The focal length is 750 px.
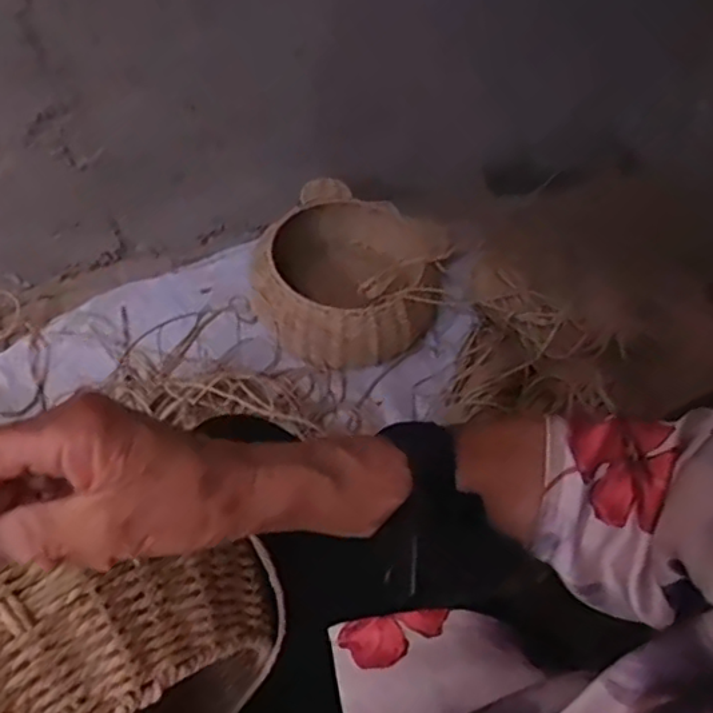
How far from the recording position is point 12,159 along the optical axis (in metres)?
1.18

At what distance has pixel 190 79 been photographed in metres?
1.23

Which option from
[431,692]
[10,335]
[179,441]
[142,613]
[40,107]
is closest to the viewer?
[179,441]

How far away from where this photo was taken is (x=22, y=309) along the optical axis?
128.4cm

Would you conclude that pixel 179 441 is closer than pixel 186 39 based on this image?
Yes

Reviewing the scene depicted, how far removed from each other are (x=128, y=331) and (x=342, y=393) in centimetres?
40.0

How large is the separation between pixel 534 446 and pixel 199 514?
0.17 m

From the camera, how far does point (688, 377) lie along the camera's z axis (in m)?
1.14

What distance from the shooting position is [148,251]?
1.42 metres

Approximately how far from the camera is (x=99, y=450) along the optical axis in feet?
0.96

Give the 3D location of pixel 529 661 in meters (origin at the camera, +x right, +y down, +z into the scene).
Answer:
(0.109, 0.193, 0.473)

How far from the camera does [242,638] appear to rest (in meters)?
0.42

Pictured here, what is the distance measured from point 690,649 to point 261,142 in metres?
1.22

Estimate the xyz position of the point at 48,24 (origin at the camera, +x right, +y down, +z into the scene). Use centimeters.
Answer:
(-43.5, -46.9, 105.4)

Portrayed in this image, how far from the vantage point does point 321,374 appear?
1.27 m

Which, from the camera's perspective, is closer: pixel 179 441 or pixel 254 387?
pixel 179 441

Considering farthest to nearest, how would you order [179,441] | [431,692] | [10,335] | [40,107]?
[10,335] → [40,107] → [431,692] → [179,441]

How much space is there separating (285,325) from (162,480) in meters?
0.94

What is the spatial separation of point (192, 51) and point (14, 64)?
27.1 centimetres

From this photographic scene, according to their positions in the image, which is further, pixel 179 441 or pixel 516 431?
pixel 516 431

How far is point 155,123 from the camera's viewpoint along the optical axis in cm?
125.9

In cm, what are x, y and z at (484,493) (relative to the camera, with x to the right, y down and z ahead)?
(6.0, 6.4, 34.9)

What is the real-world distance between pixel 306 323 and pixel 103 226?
438 mm
